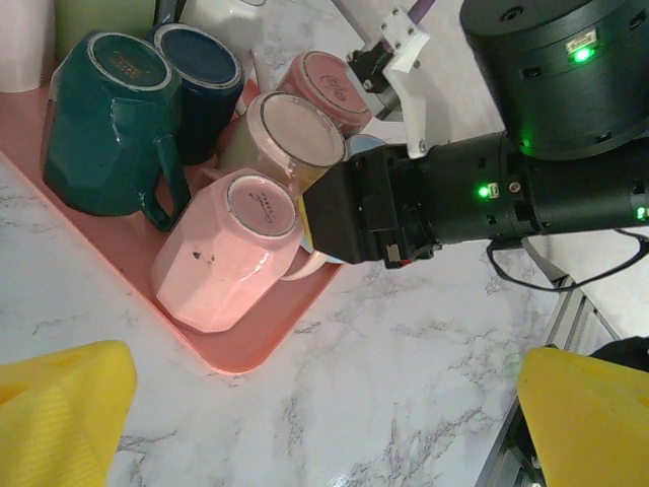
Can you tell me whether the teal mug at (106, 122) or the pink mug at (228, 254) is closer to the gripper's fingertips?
the pink mug

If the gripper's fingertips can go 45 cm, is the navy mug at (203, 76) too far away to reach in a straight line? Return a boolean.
false

